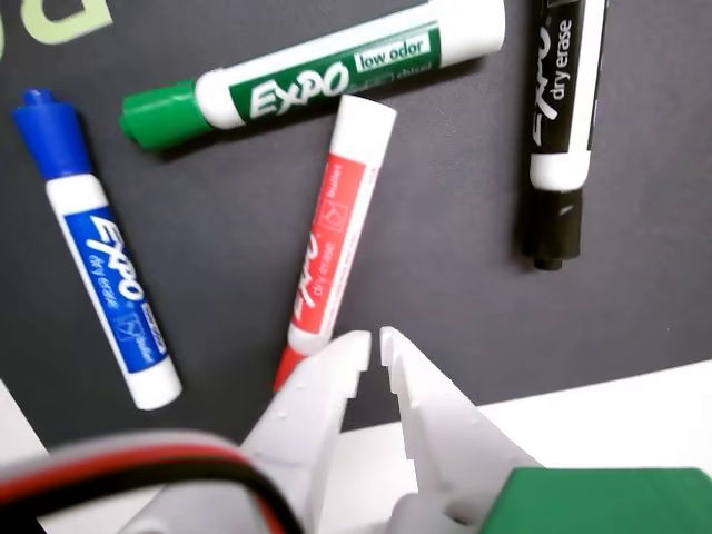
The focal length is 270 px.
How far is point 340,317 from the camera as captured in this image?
0.434 feet

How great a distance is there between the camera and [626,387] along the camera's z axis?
0.450ft

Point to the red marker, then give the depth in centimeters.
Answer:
(333, 239), 10.6 centimeters

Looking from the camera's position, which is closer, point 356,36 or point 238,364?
point 356,36

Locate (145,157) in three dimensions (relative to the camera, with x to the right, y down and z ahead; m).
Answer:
(-0.082, -0.044, 0.110)

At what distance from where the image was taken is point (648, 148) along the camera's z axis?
0.351ft

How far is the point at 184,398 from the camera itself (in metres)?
0.145

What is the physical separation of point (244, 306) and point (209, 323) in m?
0.020

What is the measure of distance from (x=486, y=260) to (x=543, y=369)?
0.067m

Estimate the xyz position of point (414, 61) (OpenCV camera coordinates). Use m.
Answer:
(0.022, -0.069, 0.092)

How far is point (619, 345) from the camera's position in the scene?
0.132 metres

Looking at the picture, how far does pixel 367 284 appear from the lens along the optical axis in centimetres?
12.8

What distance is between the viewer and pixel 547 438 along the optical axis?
0.145 m

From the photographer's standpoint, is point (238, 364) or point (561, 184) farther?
point (238, 364)

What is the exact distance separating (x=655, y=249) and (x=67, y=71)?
0.252 metres

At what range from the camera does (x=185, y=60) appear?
0.326 feet

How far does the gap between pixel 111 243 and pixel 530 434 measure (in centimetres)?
21.9
